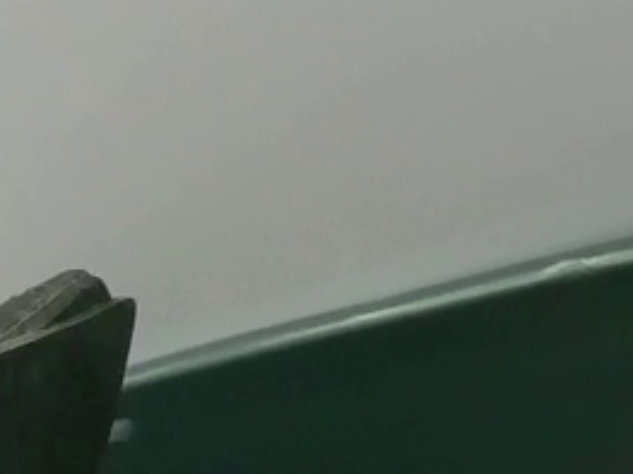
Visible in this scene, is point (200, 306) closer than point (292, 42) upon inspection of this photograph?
No

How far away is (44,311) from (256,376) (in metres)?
0.181

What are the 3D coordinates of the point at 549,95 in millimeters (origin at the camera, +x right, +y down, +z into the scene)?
(58, -35, 251)

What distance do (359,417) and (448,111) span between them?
0.096 m

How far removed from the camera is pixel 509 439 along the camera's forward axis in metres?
0.294

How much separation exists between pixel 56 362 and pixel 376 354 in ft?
0.560

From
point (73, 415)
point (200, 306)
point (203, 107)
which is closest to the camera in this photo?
point (73, 415)

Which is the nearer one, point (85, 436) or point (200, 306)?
point (85, 436)

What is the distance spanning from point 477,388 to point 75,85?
13.6 centimetres

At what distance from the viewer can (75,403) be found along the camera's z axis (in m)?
0.136

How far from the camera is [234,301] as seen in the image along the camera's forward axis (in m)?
0.311

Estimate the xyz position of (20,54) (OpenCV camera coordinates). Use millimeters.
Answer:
(-77, -49, 283)

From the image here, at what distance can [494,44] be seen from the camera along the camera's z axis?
248 millimetres

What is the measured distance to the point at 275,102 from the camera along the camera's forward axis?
0.891 ft

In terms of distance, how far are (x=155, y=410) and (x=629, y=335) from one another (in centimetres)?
14.4

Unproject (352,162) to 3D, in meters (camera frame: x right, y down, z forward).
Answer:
(0.010, -0.020, 0.276)

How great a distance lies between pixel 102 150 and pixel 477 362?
0.118 meters

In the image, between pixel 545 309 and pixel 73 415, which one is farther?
pixel 545 309

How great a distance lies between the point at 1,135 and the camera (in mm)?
299

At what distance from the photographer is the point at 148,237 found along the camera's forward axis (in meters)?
0.306

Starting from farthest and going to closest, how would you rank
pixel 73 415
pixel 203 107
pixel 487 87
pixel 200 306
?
pixel 200 306 > pixel 203 107 > pixel 487 87 > pixel 73 415

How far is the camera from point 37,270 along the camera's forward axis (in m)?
0.323

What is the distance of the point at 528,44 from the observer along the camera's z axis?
9.69 inches
